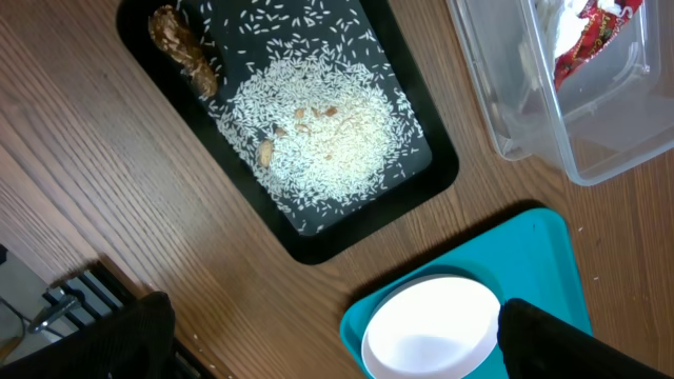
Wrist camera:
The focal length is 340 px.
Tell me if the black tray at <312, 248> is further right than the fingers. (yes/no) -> no
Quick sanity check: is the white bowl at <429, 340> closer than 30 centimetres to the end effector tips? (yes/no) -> no
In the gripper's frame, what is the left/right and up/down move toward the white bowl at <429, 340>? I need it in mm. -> You'd move 120 millimetres right and 309 millimetres down.
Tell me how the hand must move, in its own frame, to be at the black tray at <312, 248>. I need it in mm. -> It's 28 millimetres left, 144 millimetres down and 229 millimetres forward in the gripper's frame.
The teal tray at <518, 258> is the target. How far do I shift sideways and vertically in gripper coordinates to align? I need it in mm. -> Aligning the claw with the teal tray at <518, 258> in the gripper's own frame takes 228 millimetres right and 196 millimetres down.
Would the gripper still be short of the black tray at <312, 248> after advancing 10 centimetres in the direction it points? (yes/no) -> yes
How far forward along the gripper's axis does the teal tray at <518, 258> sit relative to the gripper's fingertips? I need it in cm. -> Roughly 28.1 centimetres ahead of the tips.
